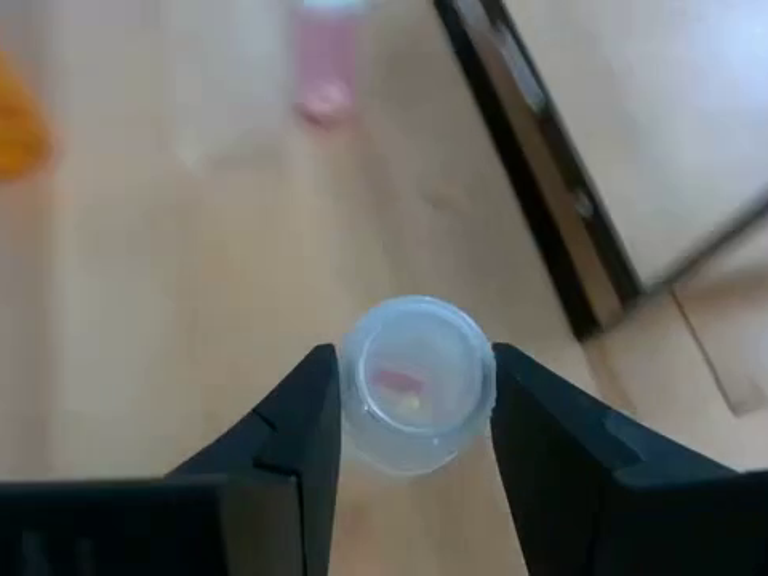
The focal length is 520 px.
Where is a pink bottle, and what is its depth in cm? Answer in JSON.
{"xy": [325, 74], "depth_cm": 19.6}
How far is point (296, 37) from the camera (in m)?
0.186
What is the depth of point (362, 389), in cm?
10.2
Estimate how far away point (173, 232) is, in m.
0.197
